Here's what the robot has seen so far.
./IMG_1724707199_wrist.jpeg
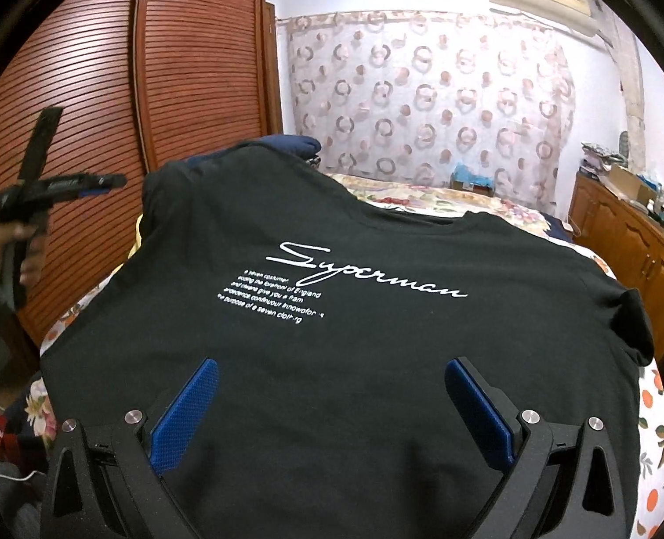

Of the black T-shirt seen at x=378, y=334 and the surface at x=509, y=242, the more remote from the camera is the surface at x=509, y=242.
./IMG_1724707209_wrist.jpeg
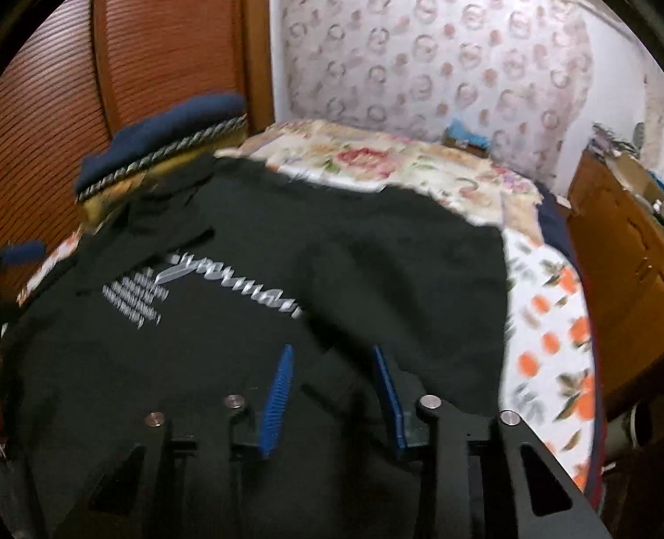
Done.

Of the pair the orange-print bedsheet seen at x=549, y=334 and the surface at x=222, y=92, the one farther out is the surface at x=222, y=92.
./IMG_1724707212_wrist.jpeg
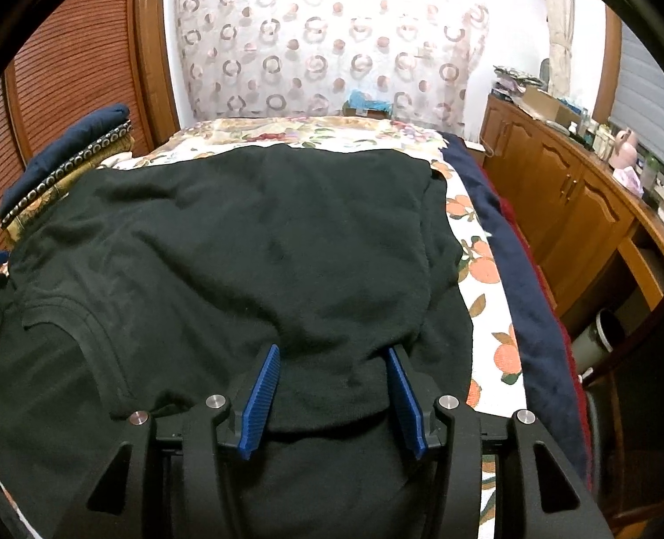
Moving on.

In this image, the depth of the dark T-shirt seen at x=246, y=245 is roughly one hundred seventy-two millimetres.
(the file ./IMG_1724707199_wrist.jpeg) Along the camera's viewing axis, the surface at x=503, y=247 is two hundred ninety-six millimetres out.
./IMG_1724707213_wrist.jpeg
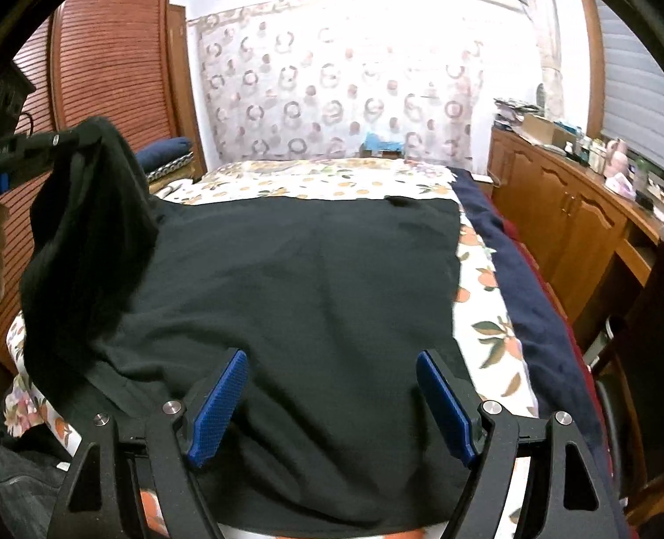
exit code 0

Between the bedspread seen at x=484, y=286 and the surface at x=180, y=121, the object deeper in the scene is the surface at x=180, y=121.
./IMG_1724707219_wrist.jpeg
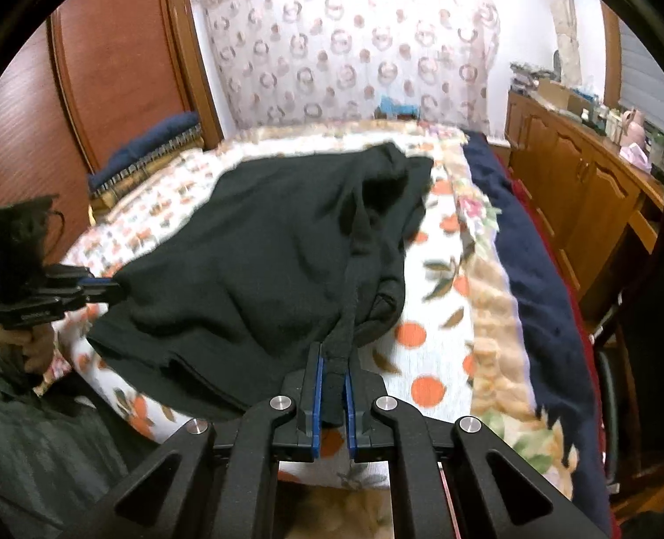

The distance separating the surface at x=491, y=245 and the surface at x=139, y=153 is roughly nine hundred fifty-one millimetres.
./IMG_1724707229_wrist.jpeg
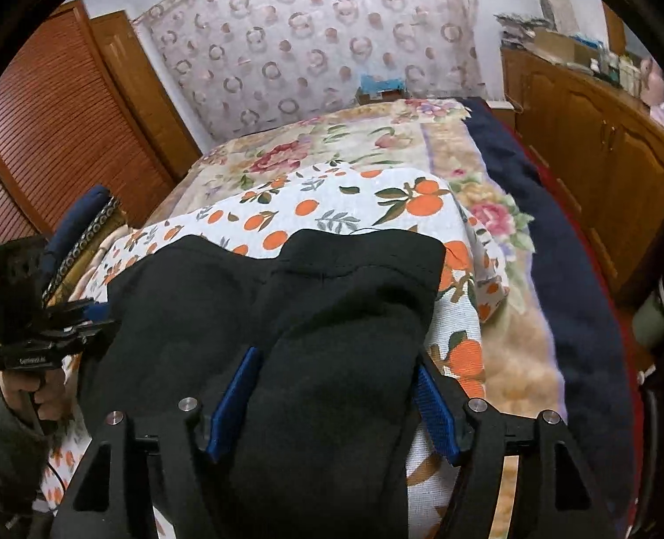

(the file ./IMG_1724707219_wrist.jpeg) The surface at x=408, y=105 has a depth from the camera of one thousand seven hundred seventy-six millimetres.
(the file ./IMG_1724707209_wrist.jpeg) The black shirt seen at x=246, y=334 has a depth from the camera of one hundred eighty-five millimetres.
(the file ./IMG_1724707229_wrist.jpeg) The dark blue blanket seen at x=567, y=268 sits three hundred seventy-eight millimetres from the camera.
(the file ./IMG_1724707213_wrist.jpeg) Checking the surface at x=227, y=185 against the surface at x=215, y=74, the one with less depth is the surface at x=227, y=185.
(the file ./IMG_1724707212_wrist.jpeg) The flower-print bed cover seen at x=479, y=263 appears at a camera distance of one hundred eighty-two millimetres.
